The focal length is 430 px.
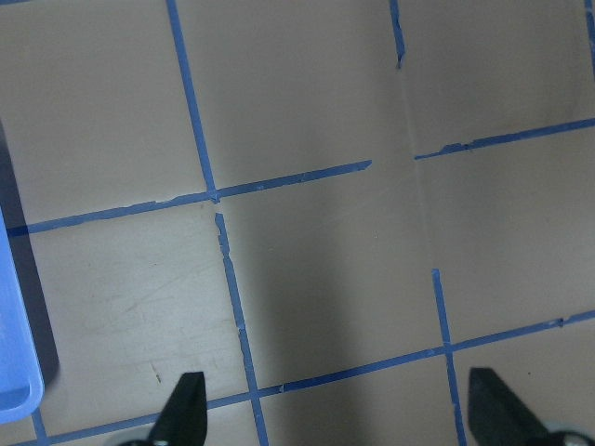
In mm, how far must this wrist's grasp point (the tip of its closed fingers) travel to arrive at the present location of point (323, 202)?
345

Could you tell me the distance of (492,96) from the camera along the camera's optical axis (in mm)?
509

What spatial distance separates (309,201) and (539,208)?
28.5cm

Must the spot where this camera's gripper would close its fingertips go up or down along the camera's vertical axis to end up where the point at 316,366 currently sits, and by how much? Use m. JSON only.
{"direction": "down", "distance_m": 0.110}

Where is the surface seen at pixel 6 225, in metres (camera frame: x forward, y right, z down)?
(0.457, -0.313, 0.001)

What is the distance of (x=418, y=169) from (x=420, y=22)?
16.7 cm

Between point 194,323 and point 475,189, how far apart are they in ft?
1.20

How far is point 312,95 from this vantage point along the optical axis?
1.588 feet

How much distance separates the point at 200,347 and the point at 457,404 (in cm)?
32.2

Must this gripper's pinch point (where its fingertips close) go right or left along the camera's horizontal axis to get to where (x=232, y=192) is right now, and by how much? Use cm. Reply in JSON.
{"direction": "left", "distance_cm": 8.8}

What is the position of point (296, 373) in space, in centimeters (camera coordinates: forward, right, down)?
(50.7, -0.5, 17.5)

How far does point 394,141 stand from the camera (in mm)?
499

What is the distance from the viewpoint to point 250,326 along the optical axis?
1.628ft

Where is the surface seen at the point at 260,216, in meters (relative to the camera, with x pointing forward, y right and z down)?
(0.488, -0.044, -0.010)

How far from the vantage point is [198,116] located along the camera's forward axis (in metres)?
0.47

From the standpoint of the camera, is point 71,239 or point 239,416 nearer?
point 71,239

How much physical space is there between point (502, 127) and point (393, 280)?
223mm

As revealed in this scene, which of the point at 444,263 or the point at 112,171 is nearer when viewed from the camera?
the point at 112,171

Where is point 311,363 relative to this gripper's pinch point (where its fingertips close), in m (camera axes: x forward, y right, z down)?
(0.348, 0.001, 0.107)

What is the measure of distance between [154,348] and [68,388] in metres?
0.10

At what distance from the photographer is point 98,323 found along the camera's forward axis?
476 mm

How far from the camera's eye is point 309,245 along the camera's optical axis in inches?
19.56

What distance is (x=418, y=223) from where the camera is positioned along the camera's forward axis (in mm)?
510

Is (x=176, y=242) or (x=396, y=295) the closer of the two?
(x=176, y=242)

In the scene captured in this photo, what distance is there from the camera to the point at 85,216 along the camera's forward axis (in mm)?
466
